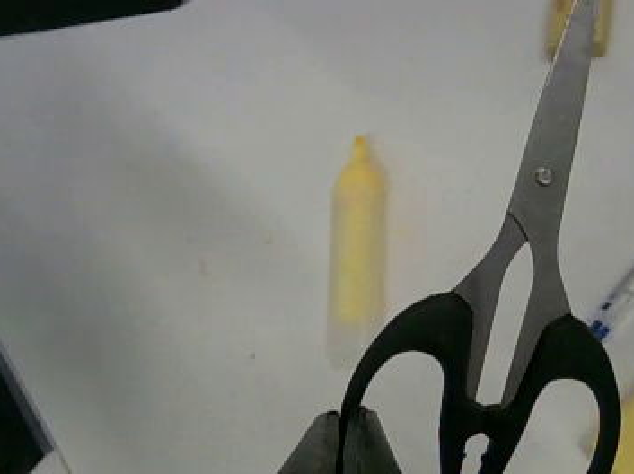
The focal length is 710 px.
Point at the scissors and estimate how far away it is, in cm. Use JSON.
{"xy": [545, 169], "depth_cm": 13.6}
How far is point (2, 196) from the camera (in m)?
0.450
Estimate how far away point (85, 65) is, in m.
0.434
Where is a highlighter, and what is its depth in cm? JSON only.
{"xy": [356, 250], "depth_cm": 30.6}
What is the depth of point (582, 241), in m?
0.270
